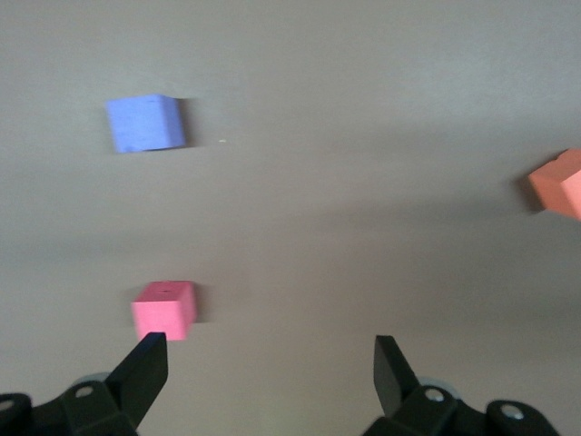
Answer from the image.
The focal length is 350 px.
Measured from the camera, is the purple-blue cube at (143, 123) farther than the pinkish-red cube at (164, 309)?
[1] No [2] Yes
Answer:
1
